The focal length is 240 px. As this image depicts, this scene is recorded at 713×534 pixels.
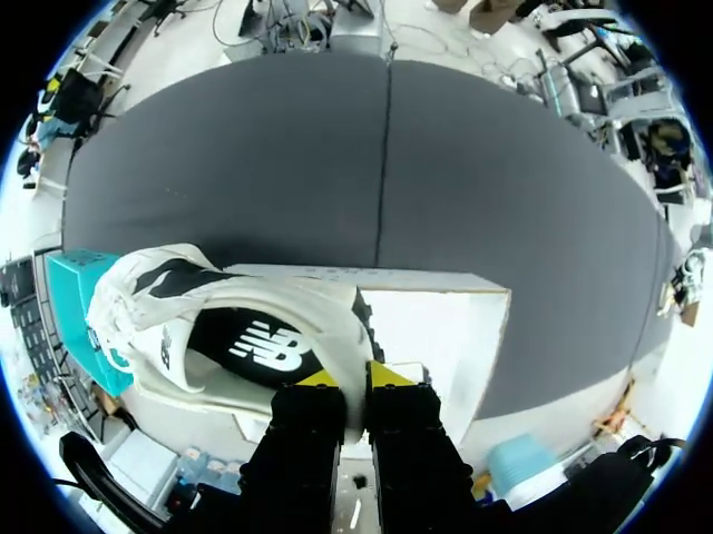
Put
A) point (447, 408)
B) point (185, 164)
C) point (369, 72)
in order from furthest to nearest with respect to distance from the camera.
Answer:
point (447, 408) → point (185, 164) → point (369, 72)

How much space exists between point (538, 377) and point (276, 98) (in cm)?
76.4

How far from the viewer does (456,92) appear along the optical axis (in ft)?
0.93

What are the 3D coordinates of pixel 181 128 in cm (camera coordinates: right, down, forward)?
(-33.9, -27.9, 29.1)

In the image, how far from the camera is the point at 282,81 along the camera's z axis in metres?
0.28

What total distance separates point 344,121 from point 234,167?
0.610ft

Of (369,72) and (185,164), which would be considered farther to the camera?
(185,164)

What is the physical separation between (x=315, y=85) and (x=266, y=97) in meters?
0.08

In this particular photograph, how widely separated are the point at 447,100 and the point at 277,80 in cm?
28.4

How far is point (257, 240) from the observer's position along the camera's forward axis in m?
0.33

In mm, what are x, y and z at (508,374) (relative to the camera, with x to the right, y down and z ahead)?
(308, 207, 375)

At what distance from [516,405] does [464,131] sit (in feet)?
1.92

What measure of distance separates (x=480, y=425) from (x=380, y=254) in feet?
1.57

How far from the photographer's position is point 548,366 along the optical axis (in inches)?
14.81

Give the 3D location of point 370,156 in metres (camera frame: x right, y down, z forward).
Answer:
(0.019, -0.168, 0.309)

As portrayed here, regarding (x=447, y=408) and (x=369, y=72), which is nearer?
(x=369, y=72)

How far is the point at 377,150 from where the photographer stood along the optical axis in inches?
12.08

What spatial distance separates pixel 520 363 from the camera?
1.218 ft

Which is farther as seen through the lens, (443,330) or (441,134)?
(443,330)

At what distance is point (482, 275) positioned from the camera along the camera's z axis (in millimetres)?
339

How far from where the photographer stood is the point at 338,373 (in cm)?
9.5

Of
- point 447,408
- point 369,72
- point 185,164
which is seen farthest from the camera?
point 447,408

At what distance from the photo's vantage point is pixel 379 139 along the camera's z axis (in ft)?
0.99
